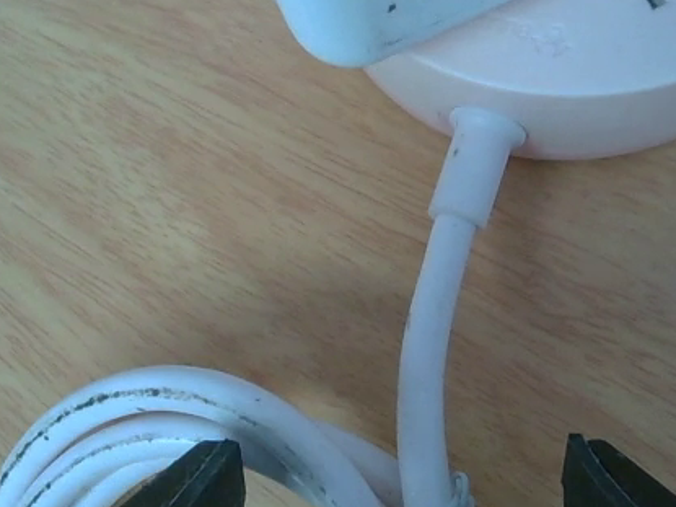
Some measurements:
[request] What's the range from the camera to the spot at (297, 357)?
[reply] The spot at (297, 357) sits about 125 mm away.
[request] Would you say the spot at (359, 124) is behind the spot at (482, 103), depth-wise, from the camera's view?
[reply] yes
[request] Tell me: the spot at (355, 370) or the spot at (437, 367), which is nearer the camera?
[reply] Closer: the spot at (437, 367)
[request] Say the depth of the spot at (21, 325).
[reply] Maybe 142 mm.
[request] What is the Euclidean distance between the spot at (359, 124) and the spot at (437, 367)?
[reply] About 57 mm.
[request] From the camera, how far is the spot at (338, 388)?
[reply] 122 mm, roughly.
